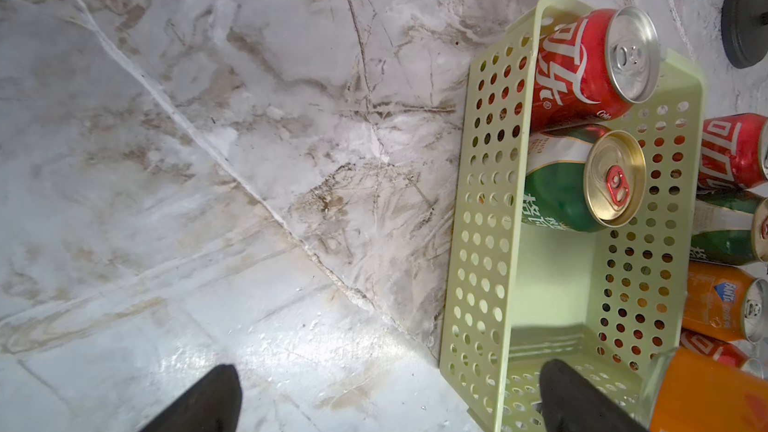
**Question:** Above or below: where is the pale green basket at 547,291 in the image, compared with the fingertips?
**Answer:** Above

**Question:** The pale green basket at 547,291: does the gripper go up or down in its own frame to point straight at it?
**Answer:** Down

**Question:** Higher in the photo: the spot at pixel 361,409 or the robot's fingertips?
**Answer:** The robot's fingertips

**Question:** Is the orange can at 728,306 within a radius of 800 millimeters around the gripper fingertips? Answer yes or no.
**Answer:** Yes

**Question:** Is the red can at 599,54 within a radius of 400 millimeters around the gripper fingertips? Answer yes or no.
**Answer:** Yes

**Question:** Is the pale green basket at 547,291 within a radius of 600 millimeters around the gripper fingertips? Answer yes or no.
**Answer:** Yes

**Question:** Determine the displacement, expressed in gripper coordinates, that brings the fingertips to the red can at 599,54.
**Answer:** 121 millimeters right, 78 millimeters up, 133 millimeters forward

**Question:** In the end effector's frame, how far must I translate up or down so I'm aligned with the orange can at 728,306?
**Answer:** 107 millimeters down

